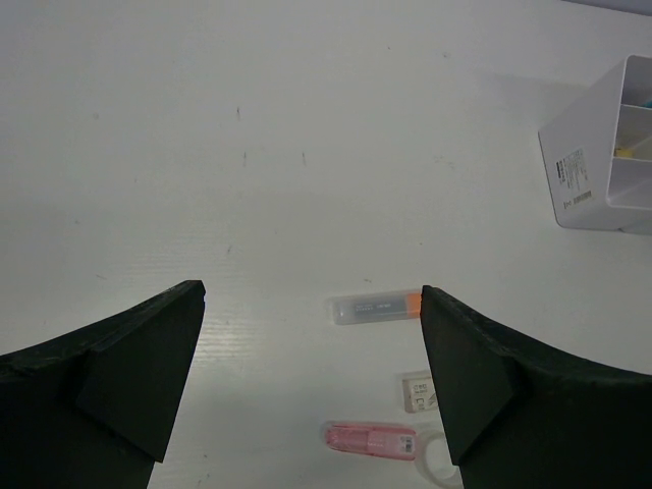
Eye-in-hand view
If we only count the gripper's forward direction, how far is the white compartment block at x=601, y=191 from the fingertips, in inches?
approx. 9.6in
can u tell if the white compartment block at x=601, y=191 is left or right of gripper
right
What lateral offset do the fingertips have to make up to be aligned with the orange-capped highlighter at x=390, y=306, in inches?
right: 2.7in
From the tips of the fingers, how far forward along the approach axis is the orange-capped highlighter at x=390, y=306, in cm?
approx. 12.8cm
